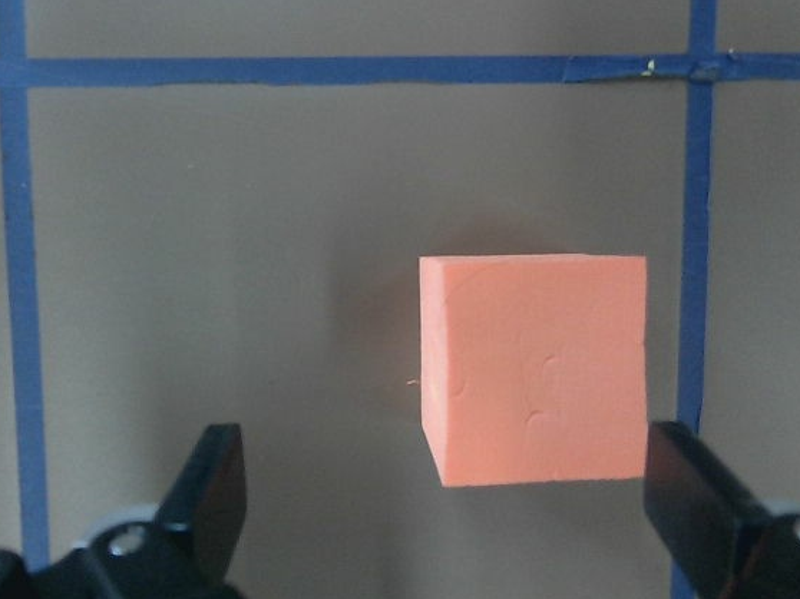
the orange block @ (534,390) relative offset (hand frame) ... Right: 26 millimeters; up: 3 millimeters; forward: 27 millimeters.
